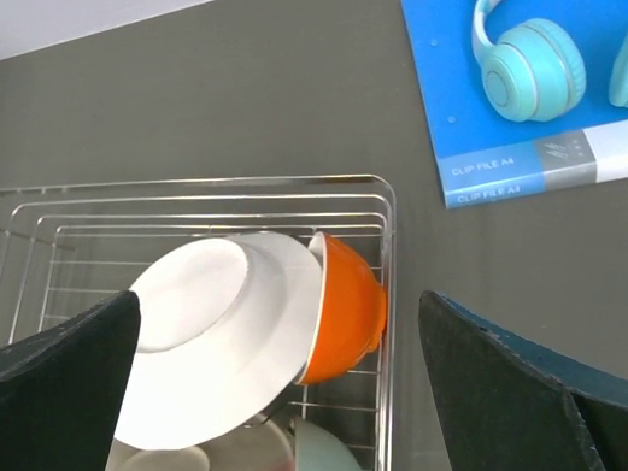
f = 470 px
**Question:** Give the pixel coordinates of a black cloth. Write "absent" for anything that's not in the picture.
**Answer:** absent

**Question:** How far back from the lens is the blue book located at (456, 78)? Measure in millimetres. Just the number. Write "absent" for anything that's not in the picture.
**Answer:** 465

